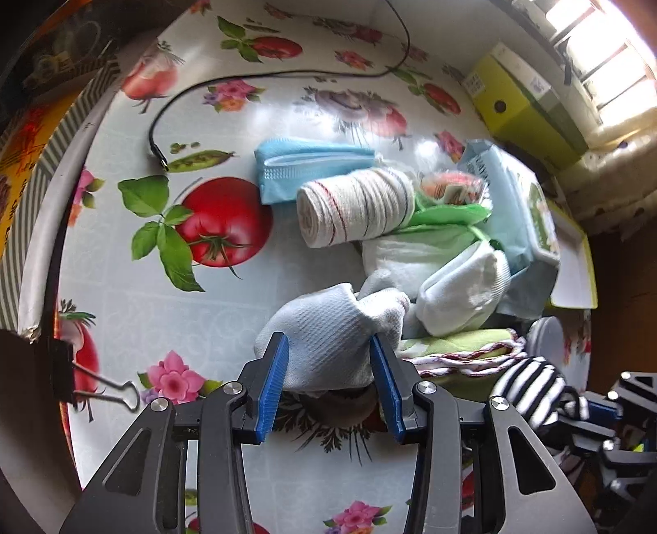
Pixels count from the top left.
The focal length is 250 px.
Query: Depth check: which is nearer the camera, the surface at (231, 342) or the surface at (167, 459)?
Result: Should be the surface at (167, 459).
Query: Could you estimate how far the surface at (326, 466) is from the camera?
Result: It's about 14.2 cm away.
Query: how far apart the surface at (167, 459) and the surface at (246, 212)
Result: My estimate is 15.2 cm.
